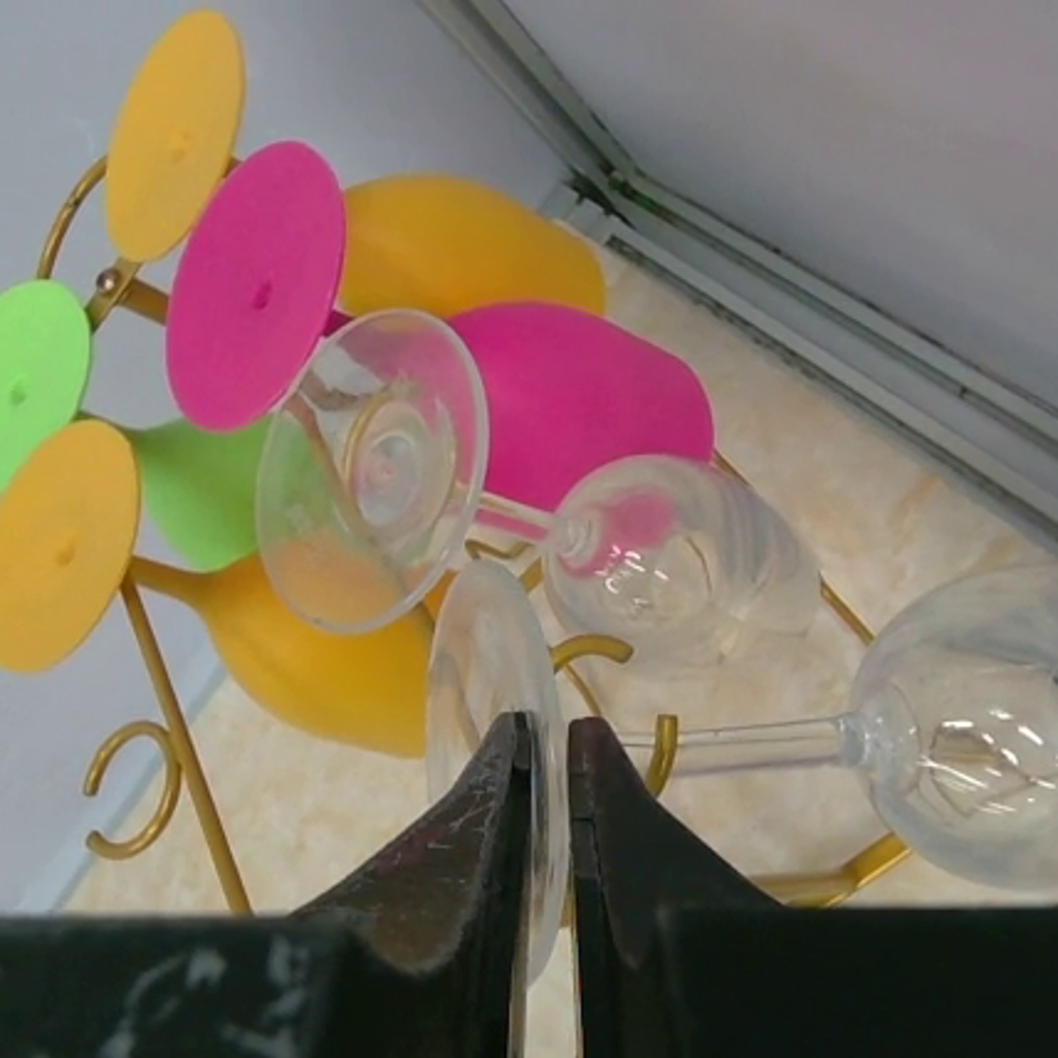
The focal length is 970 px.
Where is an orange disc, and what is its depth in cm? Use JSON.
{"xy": [65, 520], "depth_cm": 27.6}
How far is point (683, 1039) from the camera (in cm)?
3.2
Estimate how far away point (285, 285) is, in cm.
23.7
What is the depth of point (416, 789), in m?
0.621
